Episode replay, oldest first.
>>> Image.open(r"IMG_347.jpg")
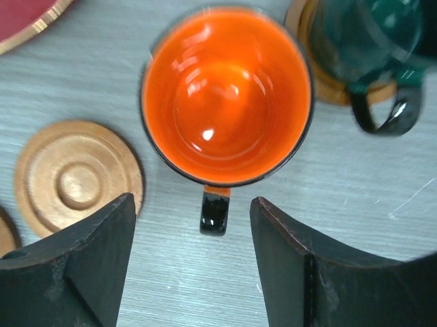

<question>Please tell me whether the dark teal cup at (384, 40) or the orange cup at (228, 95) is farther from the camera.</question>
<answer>The orange cup.</answer>
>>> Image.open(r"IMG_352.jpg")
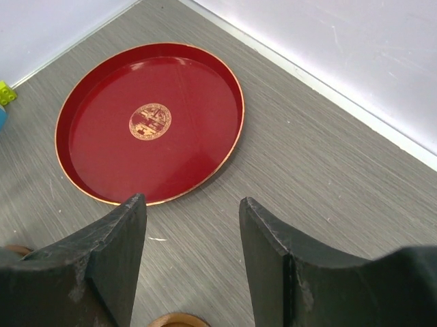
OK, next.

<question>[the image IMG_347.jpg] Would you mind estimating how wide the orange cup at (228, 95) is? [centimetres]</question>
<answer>8.4 centimetres.</answer>
